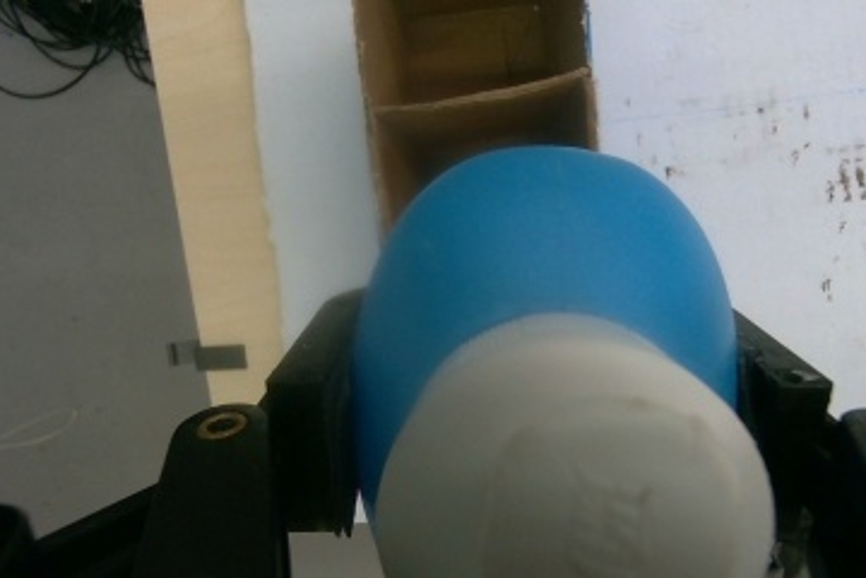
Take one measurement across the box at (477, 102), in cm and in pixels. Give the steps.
Actual size ≈ 9.7 cm
Edges: (368, 115), (592, 90)
Size in the image = √((592 - 368)² + (115 - 90)²) = 225 px
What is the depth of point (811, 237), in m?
0.38
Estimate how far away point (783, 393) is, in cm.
7.5
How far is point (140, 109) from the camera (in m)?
1.07
